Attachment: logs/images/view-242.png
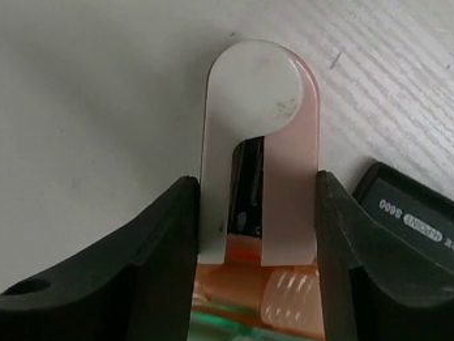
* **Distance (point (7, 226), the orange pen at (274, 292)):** 0.09 m
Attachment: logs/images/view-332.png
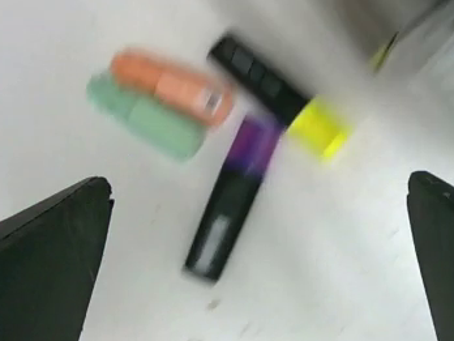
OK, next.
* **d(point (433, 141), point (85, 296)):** 0.25 m
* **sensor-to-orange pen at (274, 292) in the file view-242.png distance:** 0.16 m
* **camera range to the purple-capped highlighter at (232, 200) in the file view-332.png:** 0.32 m
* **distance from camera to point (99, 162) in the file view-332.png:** 0.35 m
